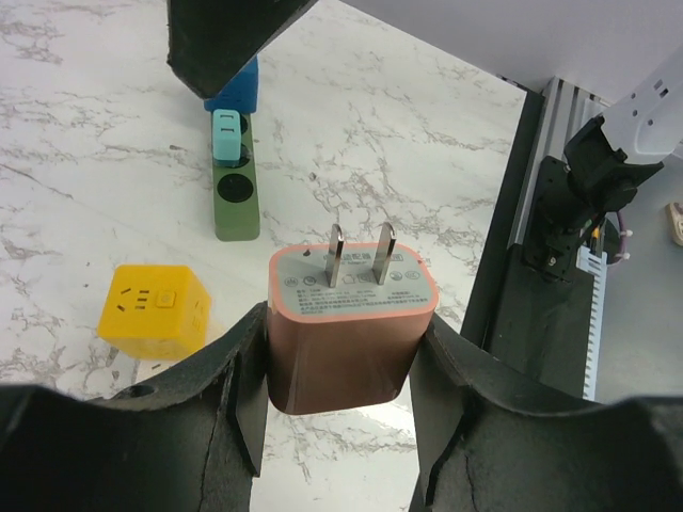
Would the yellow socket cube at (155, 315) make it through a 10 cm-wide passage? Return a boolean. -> true
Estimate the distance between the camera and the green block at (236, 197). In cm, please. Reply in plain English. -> 43.7 cm, roughly.
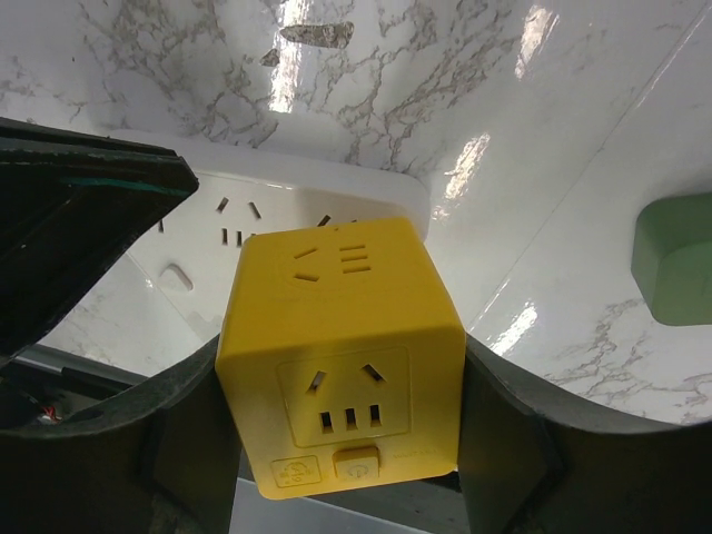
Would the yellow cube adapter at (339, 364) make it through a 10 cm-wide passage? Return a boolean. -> true
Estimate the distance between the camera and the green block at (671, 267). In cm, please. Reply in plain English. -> 16.0 cm, roughly.
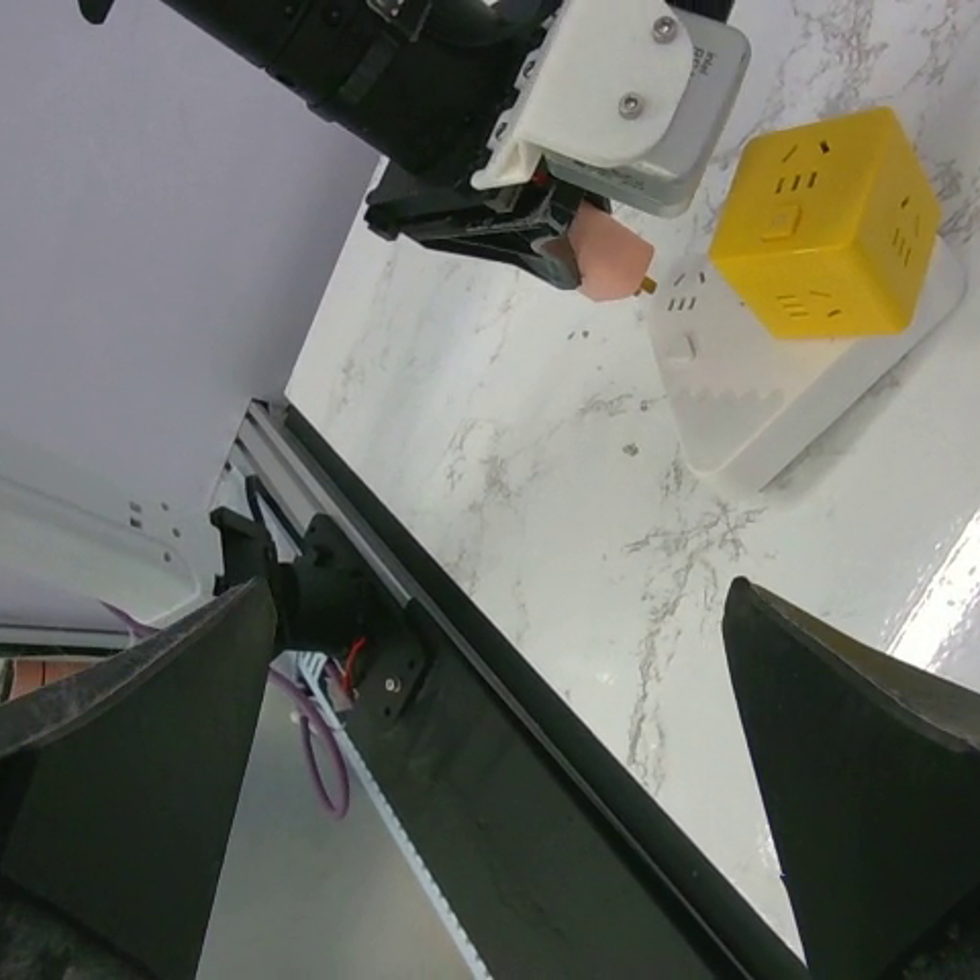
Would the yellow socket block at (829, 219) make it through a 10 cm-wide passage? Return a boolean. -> true
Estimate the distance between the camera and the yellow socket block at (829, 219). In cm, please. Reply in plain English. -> 27.5 cm, roughly.
